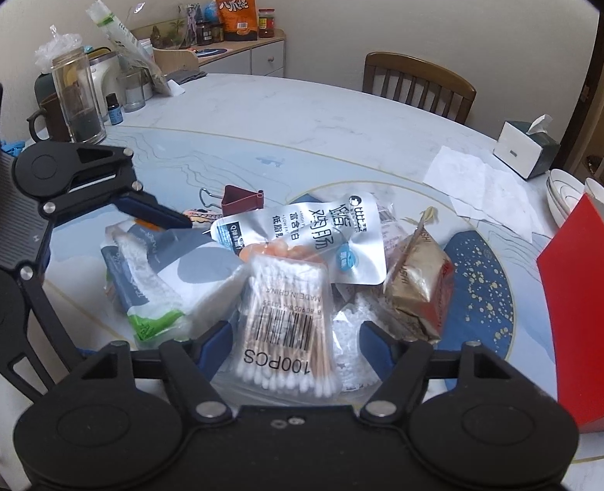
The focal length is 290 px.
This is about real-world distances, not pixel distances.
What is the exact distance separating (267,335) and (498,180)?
40.9 cm

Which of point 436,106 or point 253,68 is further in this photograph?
point 436,106

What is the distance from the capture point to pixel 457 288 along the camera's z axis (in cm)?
22.8

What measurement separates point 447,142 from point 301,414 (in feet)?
1.622

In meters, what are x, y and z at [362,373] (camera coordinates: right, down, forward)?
(0.036, 0.076, 0.156)

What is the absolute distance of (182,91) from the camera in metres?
0.517

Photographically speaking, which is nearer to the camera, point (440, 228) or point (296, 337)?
point (296, 337)

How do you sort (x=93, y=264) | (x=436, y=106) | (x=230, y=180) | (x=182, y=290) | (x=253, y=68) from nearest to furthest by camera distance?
(x=182, y=290) < (x=93, y=264) < (x=230, y=180) < (x=253, y=68) < (x=436, y=106)

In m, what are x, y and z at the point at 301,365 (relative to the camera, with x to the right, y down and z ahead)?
(0.000, 0.063, 0.143)

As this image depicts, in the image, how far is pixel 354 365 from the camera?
0.155 metres

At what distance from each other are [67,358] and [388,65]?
4.022 feet

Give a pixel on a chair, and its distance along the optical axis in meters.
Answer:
[420,84], 0.968 meters

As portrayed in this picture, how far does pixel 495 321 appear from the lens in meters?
0.206

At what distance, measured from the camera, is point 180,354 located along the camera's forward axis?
0.266 feet

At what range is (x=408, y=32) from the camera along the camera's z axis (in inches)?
32.99

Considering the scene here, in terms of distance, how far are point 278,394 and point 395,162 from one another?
0.318m

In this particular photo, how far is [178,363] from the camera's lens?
0.075 m

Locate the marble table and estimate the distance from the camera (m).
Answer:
(264, 122), 0.412 m

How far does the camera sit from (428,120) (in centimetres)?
48.4
